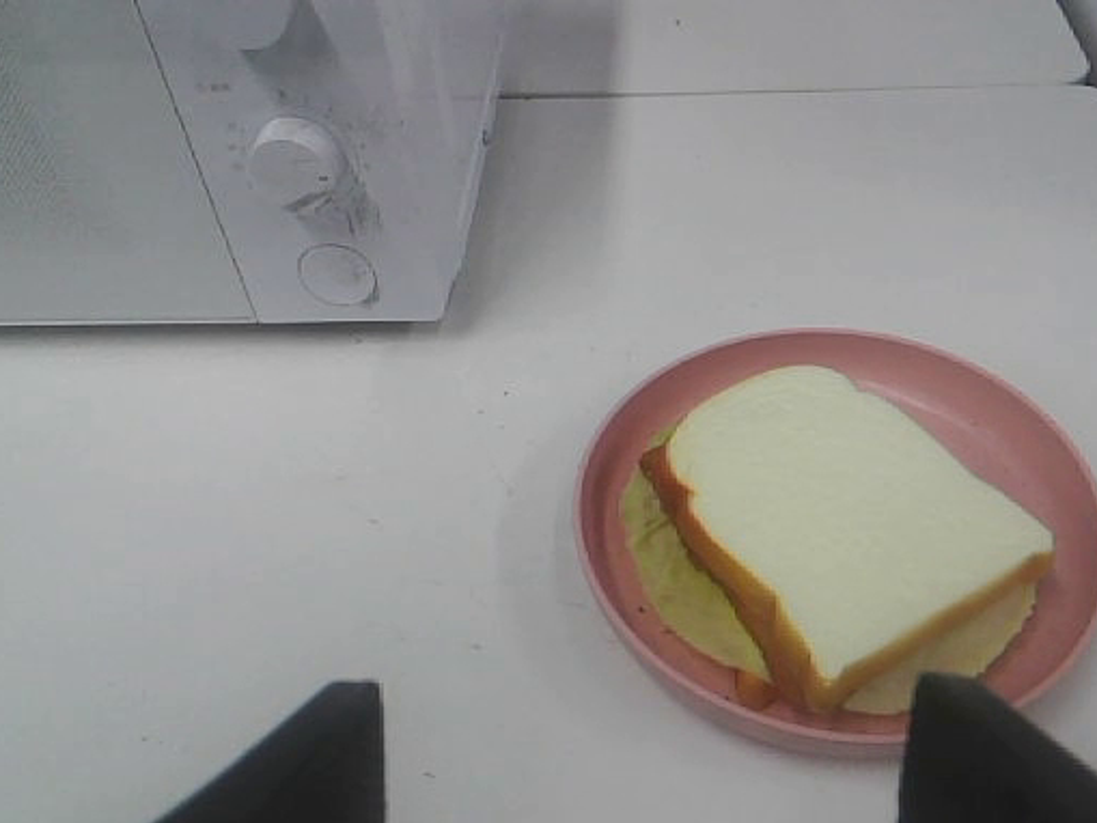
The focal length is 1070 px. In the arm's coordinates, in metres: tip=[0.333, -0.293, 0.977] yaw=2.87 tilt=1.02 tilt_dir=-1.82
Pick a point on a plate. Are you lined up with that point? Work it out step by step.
Plate: at (1044, 464)
Spot straight below the gripper: below the image
Offset right in the image ≈ 0.167 m
Offset up in the image ≈ 0.228 m
Image right, in the arm's axes = (cos(yaw), sin(yaw)) = (cos(2.87), sin(2.87)) = (-0.963, 0.268)
Image up, in the arm's axes = (-sin(yaw), cos(yaw)) = (-0.268, -0.963)
Move = offset right × image right + offset up × image up = 0.167 × (-0.963, 0.268) + 0.228 × (-0.268, -0.963) = (-0.222, -0.175) m
New position = tip + move = (0.333, -0.293) + (-0.222, -0.175) = (0.111, -0.468) m
Length of the move = √((-0.222)² + (-0.175)²) = 0.283 m
Lined up (within 0.02 m)? 0.283 ≥ 0.02, so no
